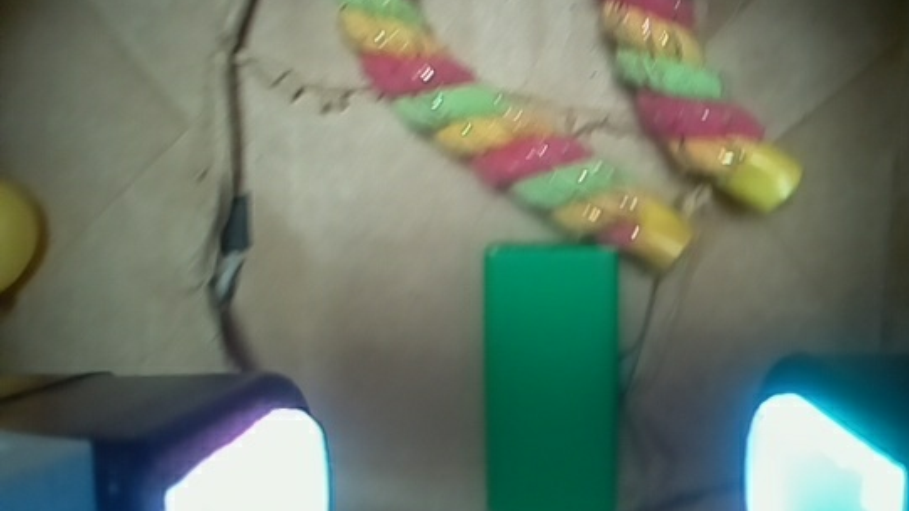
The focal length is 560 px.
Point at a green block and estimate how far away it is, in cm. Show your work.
Location: (551, 380)
Endpoints: (484, 384), (619, 384)
Span in pixels = 619 - 484 = 135 px
True span ≈ 2.9 cm
Distance from the camera = focal length × true span / span in pixels = 560 × 2.9 / 135 = 12.0 cm
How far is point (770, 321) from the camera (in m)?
0.129
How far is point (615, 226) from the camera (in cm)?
11.6
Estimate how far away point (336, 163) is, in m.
0.132
